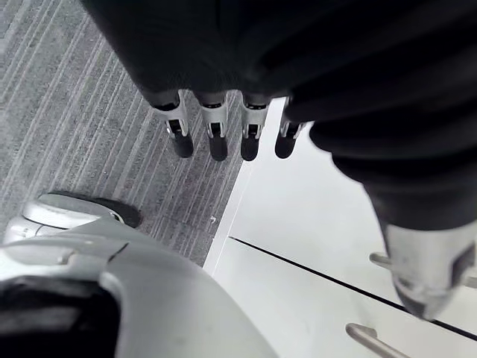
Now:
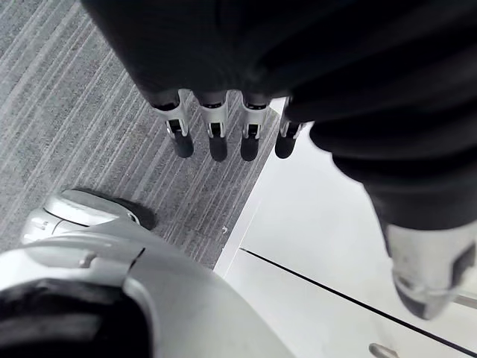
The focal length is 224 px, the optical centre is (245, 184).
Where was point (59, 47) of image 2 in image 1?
[16, 45]
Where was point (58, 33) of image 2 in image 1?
[13, 31]
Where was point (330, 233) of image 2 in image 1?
[310, 213]
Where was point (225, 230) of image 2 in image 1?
[213, 219]
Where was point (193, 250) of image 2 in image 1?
[183, 243]
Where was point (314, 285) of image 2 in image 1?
[296, 267]
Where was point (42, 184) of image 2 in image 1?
[17, 191]
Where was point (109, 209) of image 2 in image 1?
[91, 210]
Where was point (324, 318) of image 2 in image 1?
[307, 300]
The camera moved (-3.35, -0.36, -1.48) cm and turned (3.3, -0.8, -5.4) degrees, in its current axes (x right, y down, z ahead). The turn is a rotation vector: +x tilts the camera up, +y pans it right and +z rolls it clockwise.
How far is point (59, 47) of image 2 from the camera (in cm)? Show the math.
Match in image 1: (16, 45)
Lens distortion: too large to triangulate
Depth ≈ 53.6 cm
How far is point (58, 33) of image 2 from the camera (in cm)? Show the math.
Match in image 1: (13, 31)
Lens distortion: too large to triangulate
Depth ≈ 53.6 cm
